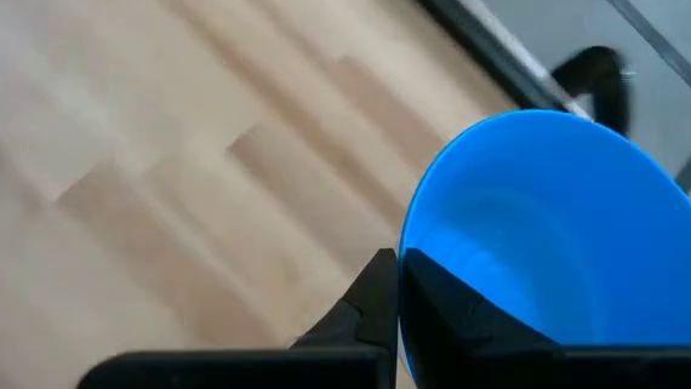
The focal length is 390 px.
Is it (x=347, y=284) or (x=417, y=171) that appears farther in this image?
(x=417, y=171)

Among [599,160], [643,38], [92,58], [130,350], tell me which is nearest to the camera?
[599,160]

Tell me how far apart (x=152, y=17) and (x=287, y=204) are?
0.16 metres

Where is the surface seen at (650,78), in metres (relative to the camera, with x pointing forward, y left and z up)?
(1.328, -1.078, 0.412)

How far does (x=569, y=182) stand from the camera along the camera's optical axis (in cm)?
14.4

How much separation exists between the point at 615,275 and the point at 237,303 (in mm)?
207

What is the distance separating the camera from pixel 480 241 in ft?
0.50

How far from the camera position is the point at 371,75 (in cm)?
29.6

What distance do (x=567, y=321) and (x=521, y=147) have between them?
7.0 centimetres

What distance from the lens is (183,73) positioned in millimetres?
274

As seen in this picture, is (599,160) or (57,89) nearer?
(599,160)

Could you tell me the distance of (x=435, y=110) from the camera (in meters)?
0.30

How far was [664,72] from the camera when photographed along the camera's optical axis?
1.34 meters

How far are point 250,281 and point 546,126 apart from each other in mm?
197

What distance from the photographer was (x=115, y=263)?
247 mm

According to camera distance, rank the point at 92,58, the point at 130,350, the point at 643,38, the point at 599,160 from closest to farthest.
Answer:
the point at 599,160 < the point at 130,350 < the point at 92,58 < the point at 643,38

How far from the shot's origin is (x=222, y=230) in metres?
0.26

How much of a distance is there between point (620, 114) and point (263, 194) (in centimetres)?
26.0

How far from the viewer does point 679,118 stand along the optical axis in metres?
1.32

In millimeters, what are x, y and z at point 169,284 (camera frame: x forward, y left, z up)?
(249, 109, -56)

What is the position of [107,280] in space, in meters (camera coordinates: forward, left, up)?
(0.244, 0.144, -0.052)

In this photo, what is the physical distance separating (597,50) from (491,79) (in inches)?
3.29
